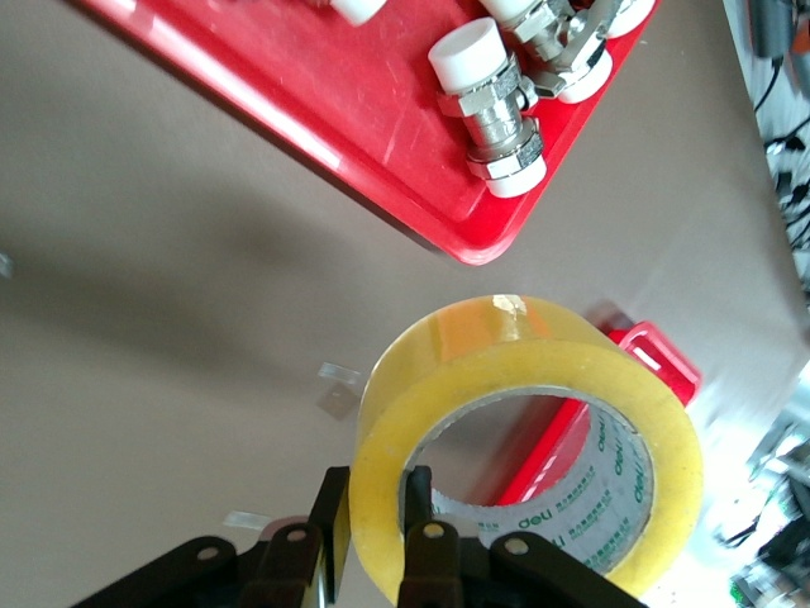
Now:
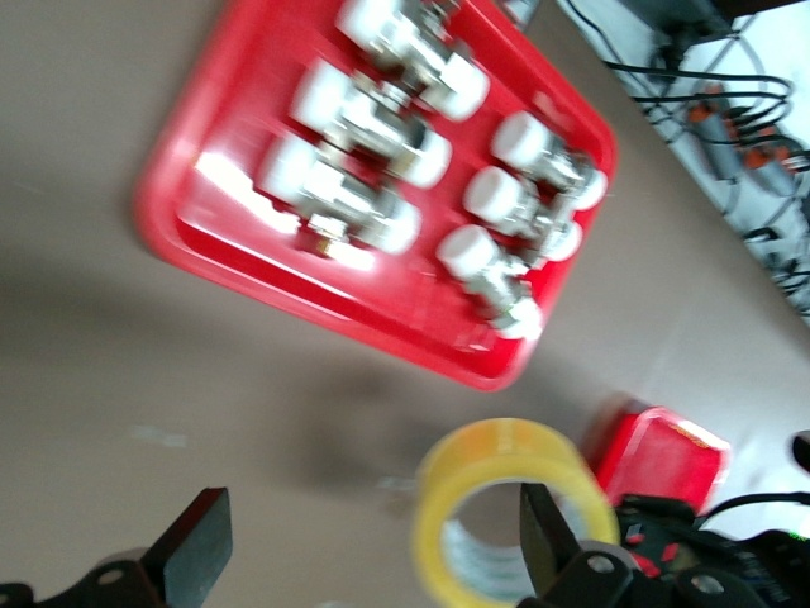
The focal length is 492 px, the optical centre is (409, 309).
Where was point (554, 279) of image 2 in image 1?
[566, 129]
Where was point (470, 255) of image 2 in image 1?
[473, 55]
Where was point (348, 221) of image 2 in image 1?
out of view
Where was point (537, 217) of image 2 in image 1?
[568, 20]
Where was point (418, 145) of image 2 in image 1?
out of view
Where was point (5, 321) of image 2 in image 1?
out of view
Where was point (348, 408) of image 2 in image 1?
[281, 262]
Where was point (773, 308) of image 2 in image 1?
[771, 238]
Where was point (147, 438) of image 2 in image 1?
out of view
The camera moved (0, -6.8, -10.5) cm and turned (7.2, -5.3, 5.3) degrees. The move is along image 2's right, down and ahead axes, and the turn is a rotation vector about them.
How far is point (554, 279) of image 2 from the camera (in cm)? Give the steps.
Same point in image 1: (566, 129)
Lens distortion: small
With the camera's turn undone = (566, 129) rotated by (-7.2, 5.3, -5.3) degrees = (596, 176)
Parallax in y = 176 - 279 = -103 px
Pixels from centre = 176 - 309 = -133 px
Depth = (focal length × move down - pixels from centre × move ahead) / parallax = (492 × (-6.8) - (-133) × (-10.5)) / (-103) = (-3345.6 - 1396.5) / (-103) = -4742.1 / (-103) = 46.0 cm
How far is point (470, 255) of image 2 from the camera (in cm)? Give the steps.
Same point in image 1: (473, 55)
Lens distortion: small
With the camera's turn undone = (473, 55) rotated by (-7.2, 5.3, -5.3) degrees = (495, 119)
Parallax in y = 119 - 255 = -136 px
Pixels from centre = 119 - 309 = -190 px
Depth = (focal length × move down - pixels from centre × move ahead) / parallax = (492 × (-6.8) - (-190) × (-10.5)) / (-136) = (-3345.6 - 1995) / (-136) = -5340.6 / (-136) = 39.3 cm
